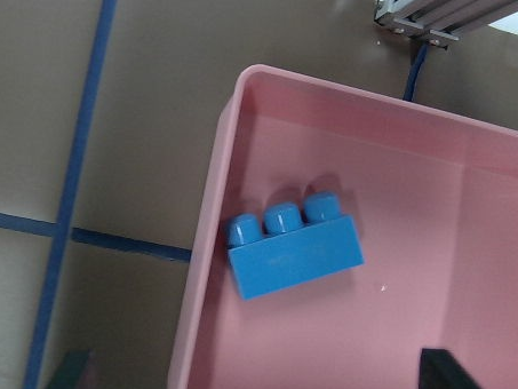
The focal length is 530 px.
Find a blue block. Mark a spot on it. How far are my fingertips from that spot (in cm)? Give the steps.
Where the fingertips would meet: pixel (260, 357), depth ≈ 16.0 cm
Blue block: pixel (296, 253), depth ≈ 37.6 cm
Ahead = object depth - fingertip depth = 37.6 - 16.0 = 21.6 cm
Right of the fingertips ≈ 4.3 cm
Down from the fingertips ≈ 0.4 cm
Straight-line distance = sqrt(ahead^2 + right^2 + down^2) = sqrt(21.6^2 + 4.3^2 + 0.4^2) = 22.0 cm
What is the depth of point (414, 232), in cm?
43.0
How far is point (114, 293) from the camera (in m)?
0.391
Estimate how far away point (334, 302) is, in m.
0.417
